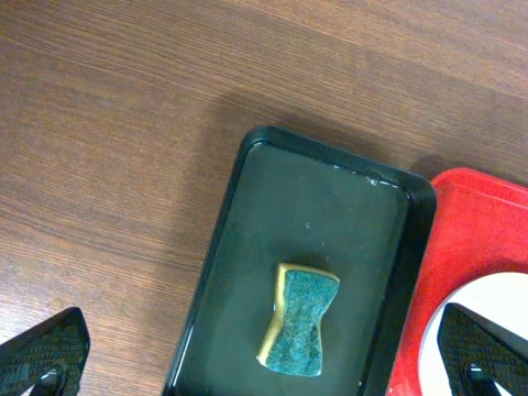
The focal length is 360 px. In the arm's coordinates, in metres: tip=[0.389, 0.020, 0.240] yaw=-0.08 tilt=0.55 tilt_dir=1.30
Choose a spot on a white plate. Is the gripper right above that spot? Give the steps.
White plate: at (510, 297)
Spot straight below the gripper: (235, 255)
Offset right in the image ~ 0.286 m
Offset up in the image ~ -0.044 m
Image right, in the arm's axes = (cos(yaw), sin(yaw)) = (cos(-0.08), sin(-0.08)) = (0.997, -0.080)
Image up, in the arm's axes = (-sin(yaw), cos(yaw)) = (0.080, 0.997)
Move = offset right * image right + offset up * image up = 0.286 * (0.997, -0.080) + (-0.044) * (0.080, 0.997) = (0.282, -0.067) m
New position = tip + move = (0.389, 0.020) + (0.282, -0.067) = (0.671, -0.047) m
Distance to move = sqrt(0.282**2 + (-0.067)**2) = 0.290 m
Lined up (within 0.02 m)? 0.290 >= 0.02, so no
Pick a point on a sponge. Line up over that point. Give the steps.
Sponge: at (307, 285)
Spot straight below the gripper: (235, 255)
Offset right in the image ~ 0.062 m
Offset up in the image ~ -0.024 m
Image right, in the arm's axes = (cos(yaw), sin(yaw)) = (cos(-0.08), sin(-0.08)) = (0.997, -0.080)
Image up, in the arm's axes = (-sin(yaw), cos(yaw)) = (0.080, 0.997)
Move = offset right * image right + offset up * image up = 0.062 * (0.997, -0.080) + (-0.024) * (0.080, 0.997) = (0.060, -0.029) m
New position = tip + move = (0.389, 0.020) + (0.060, -0.029) = (0.449, -0.009) m
Distance to move = sqrt(0.060**2 + (-0.029)**2) = 0.067 m
Lined up before the move (within 0.02 m)? 0.067 >= 0.02, so no
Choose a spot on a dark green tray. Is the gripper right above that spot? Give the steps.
Dark green tray: at (325, 210)
Spot straight below the gripper: (235, 255)
Offset right in the image ~ 0.086 m
Offset up in the image ~ 0.044 m
Image right, in the arm's axes = (cos(yaw), sin(yaw)) = (cos(-0.08), sin(-0.08)) = (0.997, -0.080)
Image up, in the arm's axes = (-sin(yaw), cos(yaw)) = (0.080, 0.997)
Move = offset right * image right + offset up * image up = 0.086 * (0.997, -0.080) + 0.044 * (0.080, 0.997) = (0.089, 0.037) m
New position = tip + move = (0.389, 0.020) + (0.089, 0.037) = (0.478, 0.057) m
Distance to move = sqrt(0.089**2 + 0.037**2) = 0.096 m
Lined up (within 0.02 m)? 0.096 >= 0.02, so no
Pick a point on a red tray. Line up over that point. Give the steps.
Red tray: at (505, 229)
Spot straight below the gripper: (235, 255)
Offset right in the image ~ 0.284 m
Offset up in the image ~ 0.027 m
Image right, in the arm's axes = (cos(yaw), sin(yaw)) = (cos(-0.08), sin(-0.08)) = (0.997, -0.080)
Image up, in the arm's axes = (-sin(yaw), cos(yaw)) = (0.080, 0.997)
Move = offset right * image right + offset up * image up = 0.284 * (0.997, -0.080) + 0.027 * (0.080, 0.997) = (0.285, 0.004) m
New position = tip + move = (0.389, 0.020) + (0.285, 0.004) = (0.674, 0.024) m
Distance to move = sqrt(0.285**2 + 0.004**2) = 0.285 m
Lined up before the move (within 0.02 m)? 0.285 >= 0.02, so no
